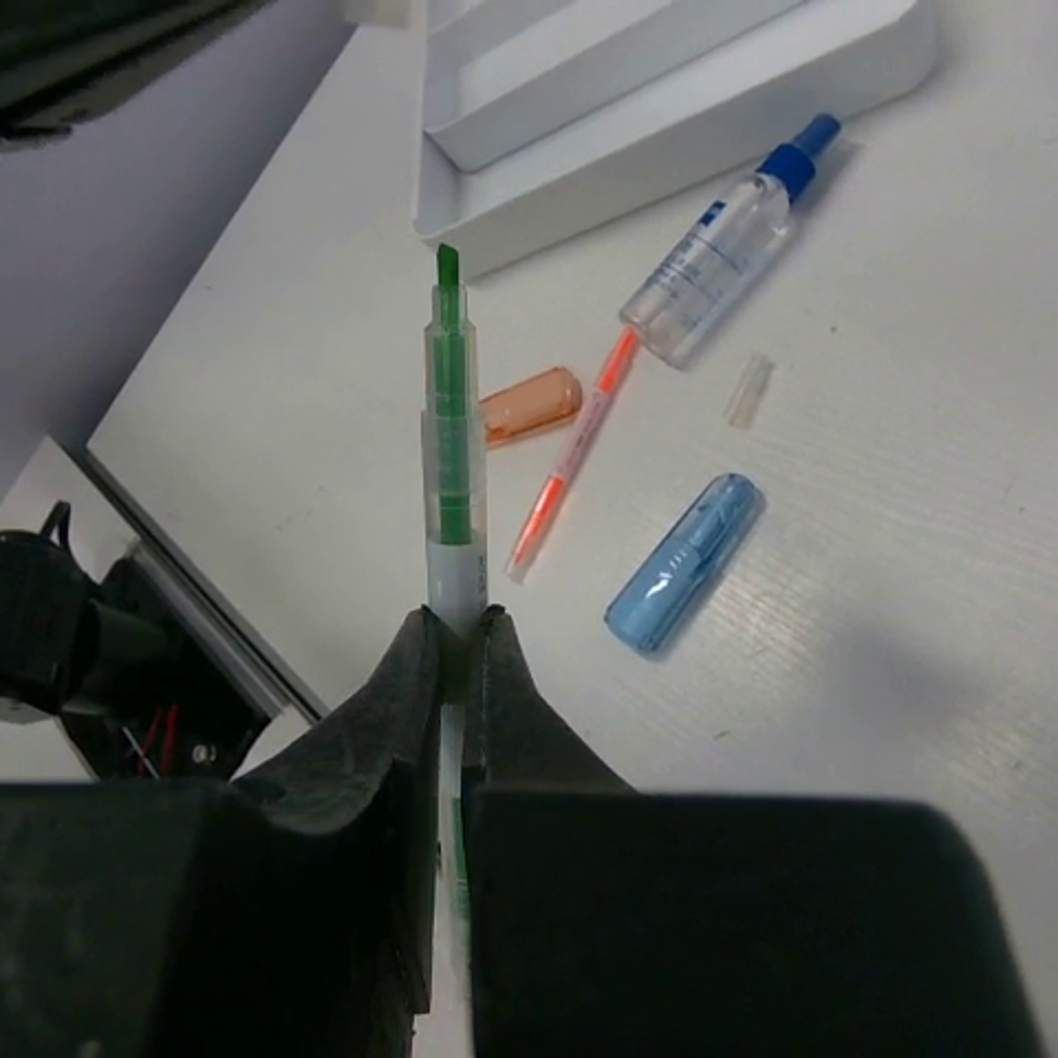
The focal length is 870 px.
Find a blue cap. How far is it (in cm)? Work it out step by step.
Location: (792, 166)
Opposite edges: (781, 179), (836, 119)
Apparent span = √((836 - 781)² + (179 - 119)²) = 81 px
Physical span ≈ 3.7 cm
Depth = focal length · physical span / apparent span = 870 · 3.7 / 81 = 39.7 cm
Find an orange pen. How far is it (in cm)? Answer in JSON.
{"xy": [596, 408], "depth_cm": 41.6}
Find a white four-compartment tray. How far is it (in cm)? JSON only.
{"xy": [840, 56], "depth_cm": 36.9}
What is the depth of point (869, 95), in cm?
38.7
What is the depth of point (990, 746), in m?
0.285
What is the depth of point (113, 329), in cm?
70.4
